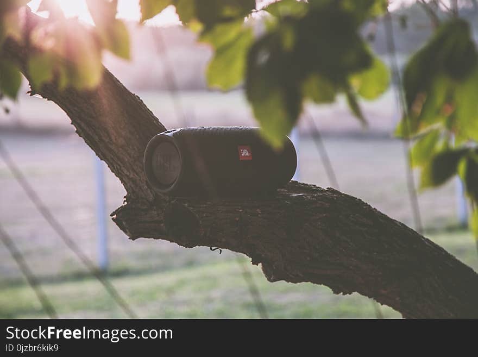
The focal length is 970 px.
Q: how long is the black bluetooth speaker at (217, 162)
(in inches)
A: approx. 8.5 in
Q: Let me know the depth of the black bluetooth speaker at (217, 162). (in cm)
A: approx. 136.1 cm
